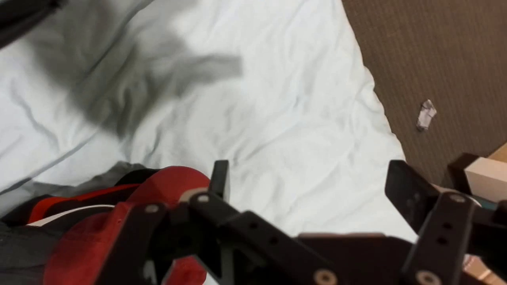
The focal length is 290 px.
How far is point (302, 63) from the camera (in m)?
0.490
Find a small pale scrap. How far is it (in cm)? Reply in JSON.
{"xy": [426, 116], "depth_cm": 163.7}
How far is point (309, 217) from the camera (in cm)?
56.6
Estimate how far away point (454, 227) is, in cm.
9.1
